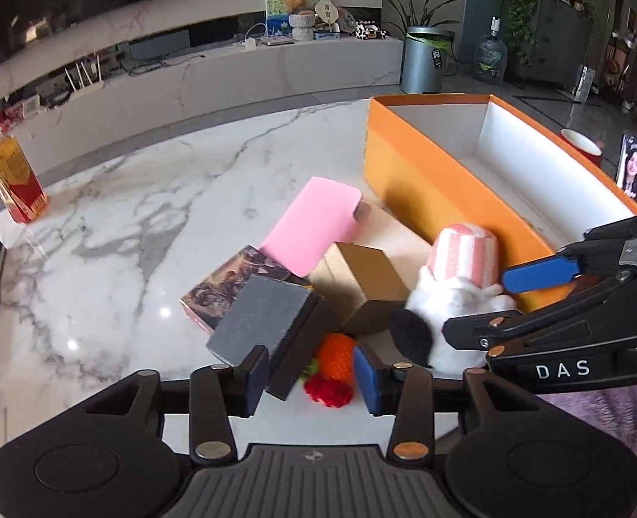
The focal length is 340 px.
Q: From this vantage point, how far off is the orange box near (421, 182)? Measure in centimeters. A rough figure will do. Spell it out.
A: Thirty-two centimetres.
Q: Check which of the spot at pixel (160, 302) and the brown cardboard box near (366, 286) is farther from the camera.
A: The spot at pixel (160, 302).
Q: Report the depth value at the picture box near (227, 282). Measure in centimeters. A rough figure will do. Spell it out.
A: Twenty-nine centimetres.
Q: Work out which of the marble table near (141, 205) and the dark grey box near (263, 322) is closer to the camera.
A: The dark grey box.
